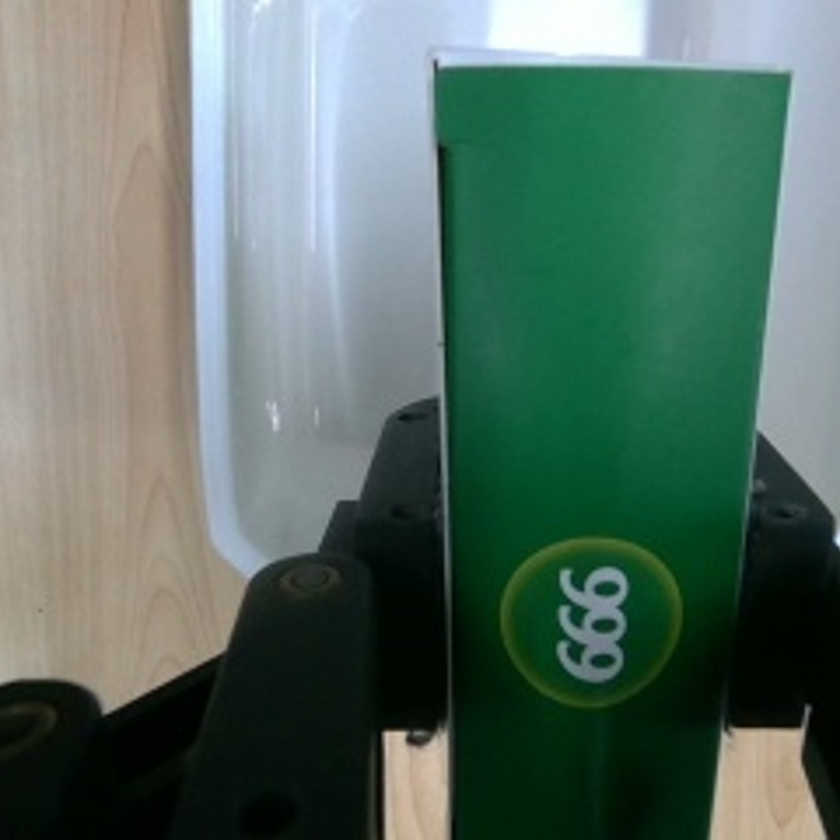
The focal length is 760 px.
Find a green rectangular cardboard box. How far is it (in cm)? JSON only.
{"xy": [607, 159], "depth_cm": 6.2}
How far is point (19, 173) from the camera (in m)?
0.276
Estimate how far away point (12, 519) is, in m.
0.295
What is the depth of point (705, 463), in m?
0.070
